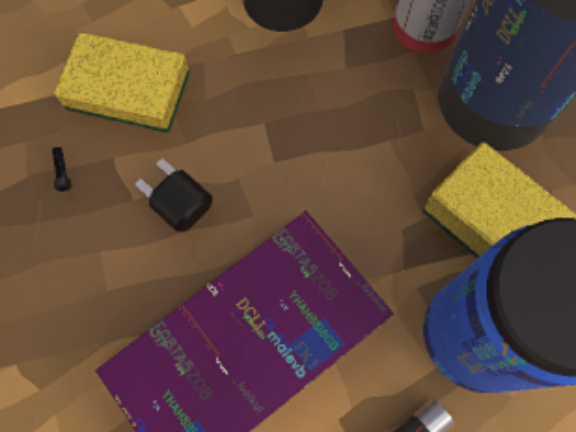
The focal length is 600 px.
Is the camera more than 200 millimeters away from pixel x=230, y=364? Yes
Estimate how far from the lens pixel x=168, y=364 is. 375 millimeters
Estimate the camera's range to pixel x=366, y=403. 406 millimeters
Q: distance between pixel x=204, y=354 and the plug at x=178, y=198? 114 millimeters
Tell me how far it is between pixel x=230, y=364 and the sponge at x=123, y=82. 227 millimeters
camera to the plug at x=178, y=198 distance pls 425 millimeters
